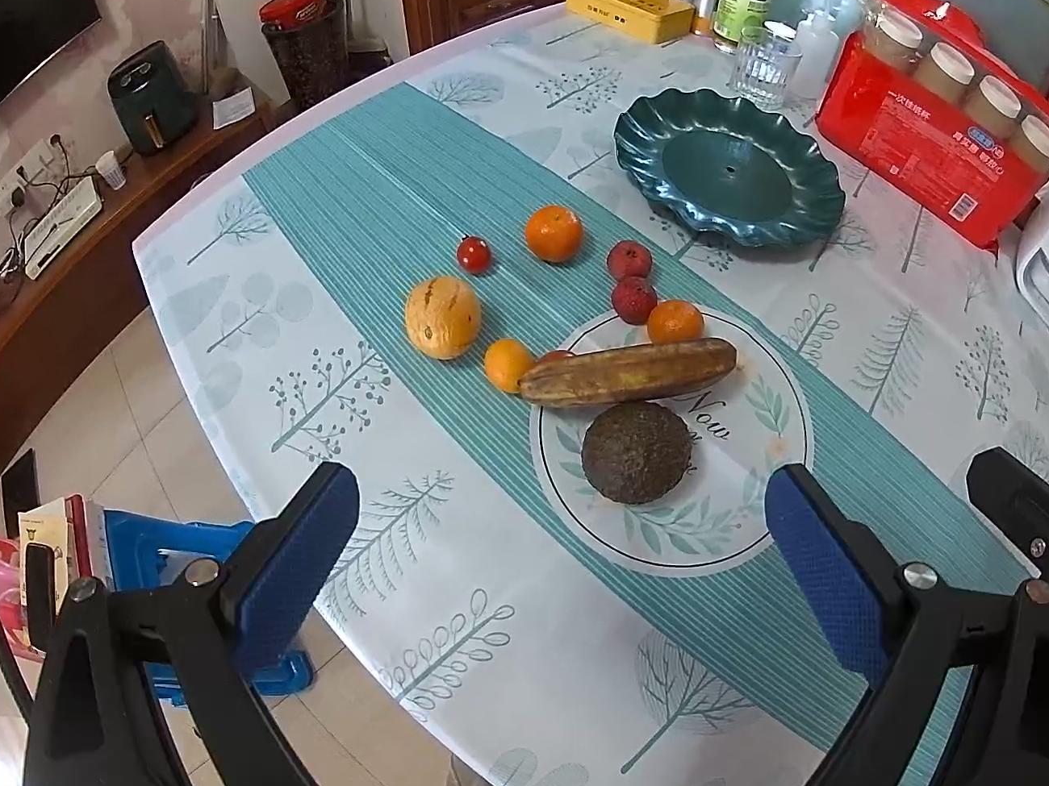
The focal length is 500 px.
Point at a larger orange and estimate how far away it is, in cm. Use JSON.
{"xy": [552, 231], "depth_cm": 37.1}
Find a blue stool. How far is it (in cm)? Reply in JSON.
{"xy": [171, 544], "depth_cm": 59.9}
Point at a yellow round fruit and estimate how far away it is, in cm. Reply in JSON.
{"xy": [445, 315], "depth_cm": 31.0}
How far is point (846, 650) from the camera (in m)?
0.065
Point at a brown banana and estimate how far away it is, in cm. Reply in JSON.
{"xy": [628, 373], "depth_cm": 28.2}
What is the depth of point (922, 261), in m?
0.429
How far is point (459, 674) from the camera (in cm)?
23.7
